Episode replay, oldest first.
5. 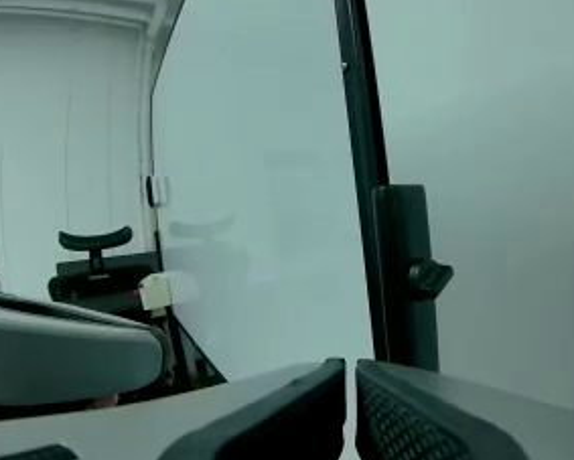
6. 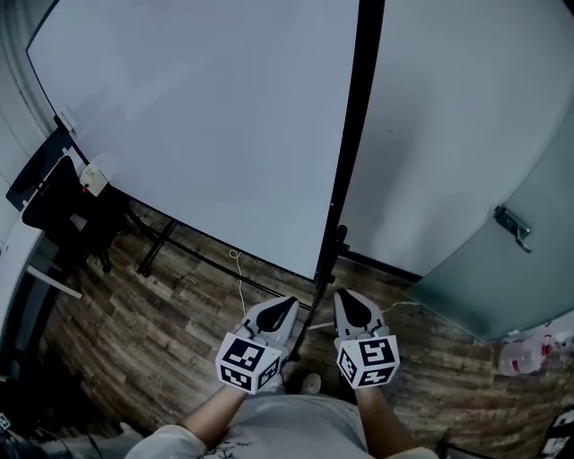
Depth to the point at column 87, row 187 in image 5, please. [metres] 2.3 m
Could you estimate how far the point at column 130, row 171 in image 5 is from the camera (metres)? 2.4 m
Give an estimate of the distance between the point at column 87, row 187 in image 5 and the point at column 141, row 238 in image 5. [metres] 0.6 m
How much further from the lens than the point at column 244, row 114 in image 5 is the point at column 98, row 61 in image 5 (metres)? 1.9 m
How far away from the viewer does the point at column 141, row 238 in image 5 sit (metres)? 2.4 m
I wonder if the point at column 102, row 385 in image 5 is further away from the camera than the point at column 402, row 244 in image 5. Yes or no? no
